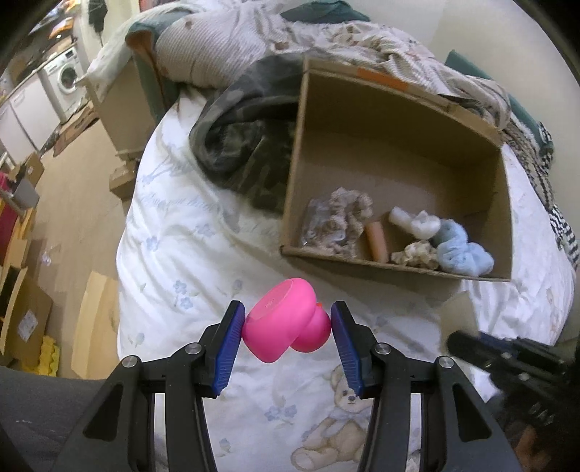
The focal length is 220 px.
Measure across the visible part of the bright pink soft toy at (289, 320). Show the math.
Actual size: about 3.9 cm
Endpoints: (246, 345), (317, 305)
Size in pixels = sqrt((317 - 246)^2 + (345 - 305)^2) = 81 px
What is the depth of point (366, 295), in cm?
23.5
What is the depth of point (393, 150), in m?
0.279
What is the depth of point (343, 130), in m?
0.268
